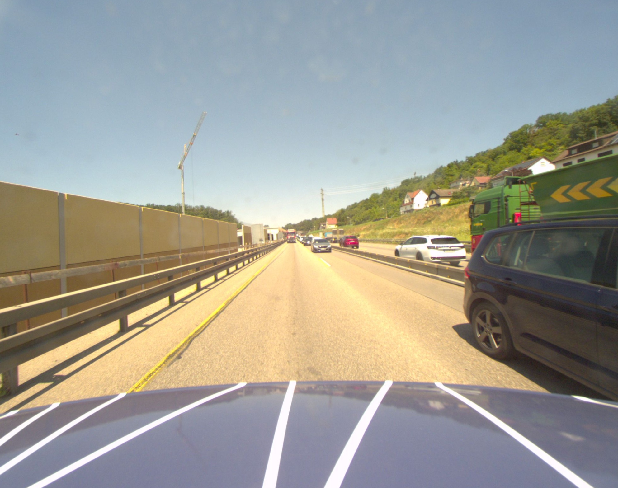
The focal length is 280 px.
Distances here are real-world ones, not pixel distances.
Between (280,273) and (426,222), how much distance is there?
7288 cm

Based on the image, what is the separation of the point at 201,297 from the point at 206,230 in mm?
17949

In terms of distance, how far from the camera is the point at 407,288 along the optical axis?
873cm

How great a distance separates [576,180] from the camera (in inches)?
378

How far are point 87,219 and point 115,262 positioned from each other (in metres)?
2.30

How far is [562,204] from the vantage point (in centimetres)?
1008

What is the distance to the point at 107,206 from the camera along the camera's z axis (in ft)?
37.9

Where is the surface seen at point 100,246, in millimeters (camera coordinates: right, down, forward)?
(-8518, 79, 11024)

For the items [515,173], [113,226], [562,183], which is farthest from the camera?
[515,173]

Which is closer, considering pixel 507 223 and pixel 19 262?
pixel 19 262

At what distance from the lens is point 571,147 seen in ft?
223

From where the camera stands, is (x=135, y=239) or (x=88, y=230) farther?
(x=135, y=239)

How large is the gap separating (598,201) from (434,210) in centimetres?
7616

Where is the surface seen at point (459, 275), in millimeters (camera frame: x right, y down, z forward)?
(2103, 447, 4135)

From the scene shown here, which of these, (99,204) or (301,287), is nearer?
(301,287)

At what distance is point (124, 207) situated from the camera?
12.7 m

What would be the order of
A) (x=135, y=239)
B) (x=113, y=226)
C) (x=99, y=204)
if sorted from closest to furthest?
(x=99, y=204)
(x=113, y=226)
(x=135, y=239)

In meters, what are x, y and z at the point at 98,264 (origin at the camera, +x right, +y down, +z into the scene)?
(-8.48, 0.81, 10.87)

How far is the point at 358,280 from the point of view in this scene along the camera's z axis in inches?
419

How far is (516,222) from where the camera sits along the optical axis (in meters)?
12.1

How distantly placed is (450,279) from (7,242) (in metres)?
10.8

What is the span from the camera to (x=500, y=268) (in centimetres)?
383

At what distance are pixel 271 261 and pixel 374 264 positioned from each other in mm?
7837
